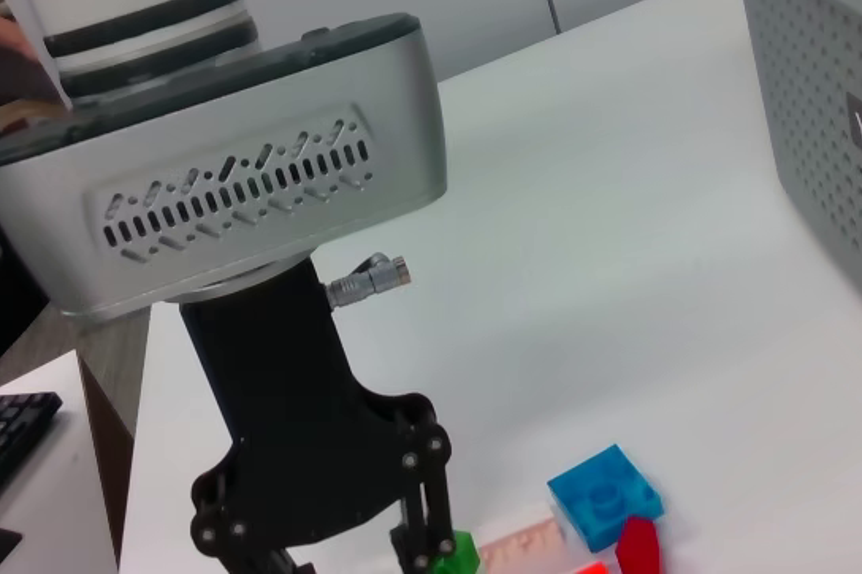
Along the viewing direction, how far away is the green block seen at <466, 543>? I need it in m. 0.359 meters
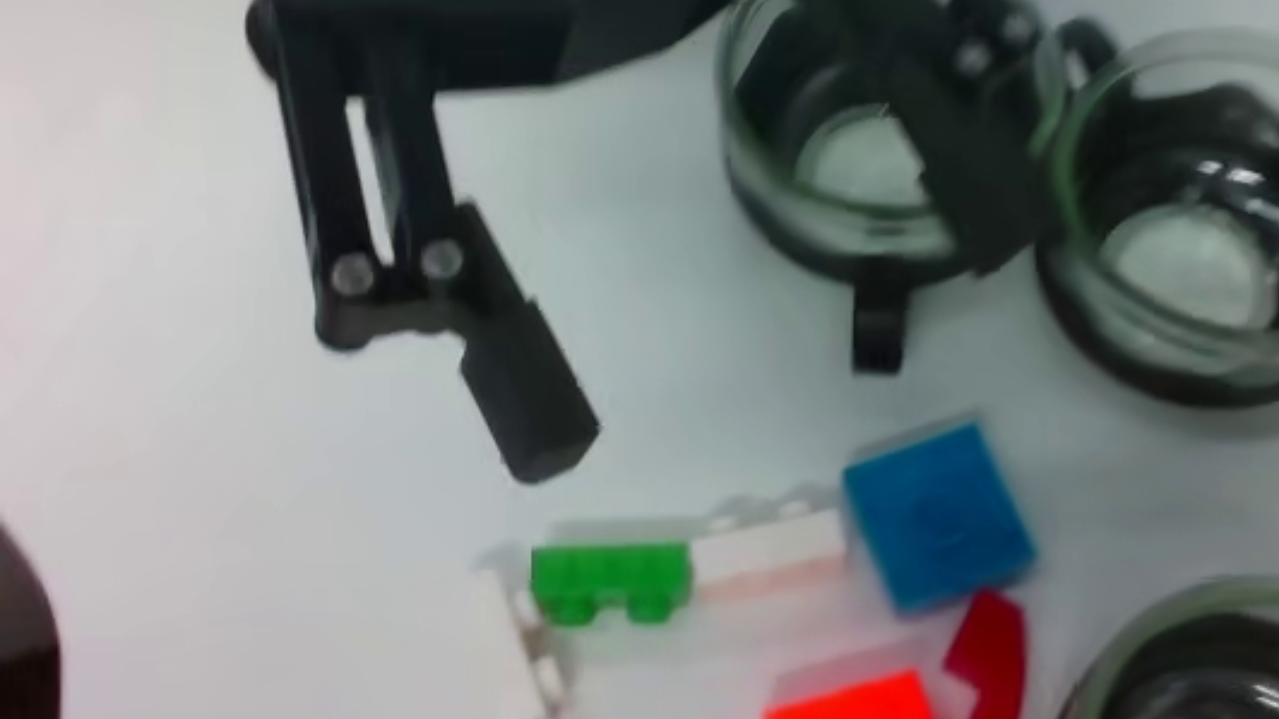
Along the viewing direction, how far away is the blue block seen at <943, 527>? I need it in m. 0.303 meters
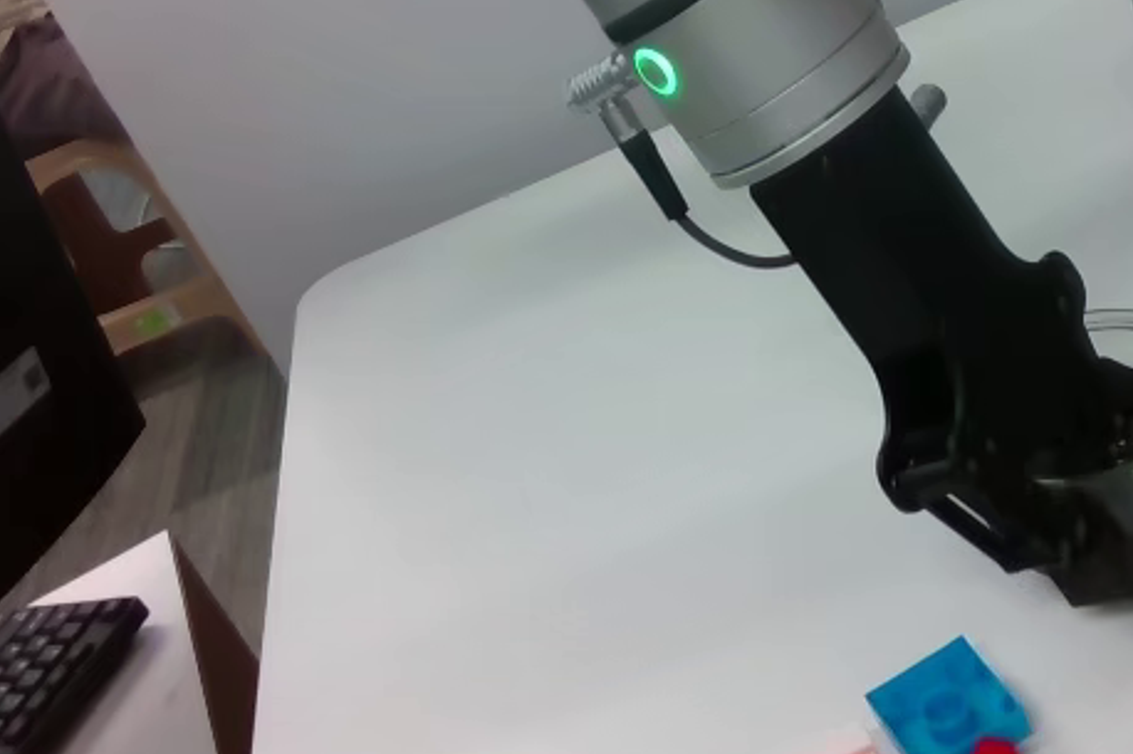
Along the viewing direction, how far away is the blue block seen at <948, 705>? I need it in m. 0.389 meters
